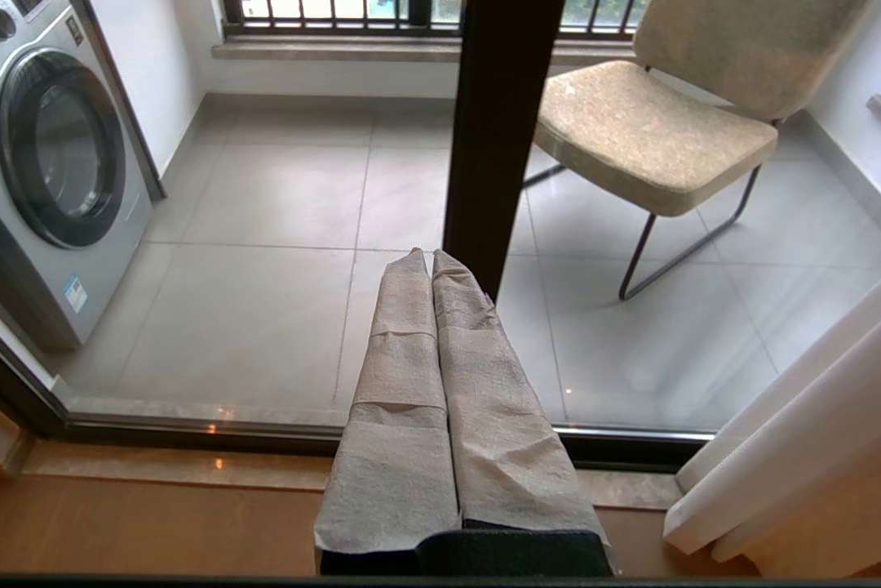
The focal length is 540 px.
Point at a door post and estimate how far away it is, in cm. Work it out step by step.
Location: (497, 123)
Endpoints: (453, 135), (530, 151)
Size in the image = √((530 - 453)² + (151 - 135)²) = 79 px
Physical size ≈ 9.3 cm
Depth = focal length · physical size / size in the image = 540 · 9.3 / 79 = 63.6 cm
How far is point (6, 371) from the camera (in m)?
1.040
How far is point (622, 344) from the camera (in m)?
1.388
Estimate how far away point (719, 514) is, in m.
0.975
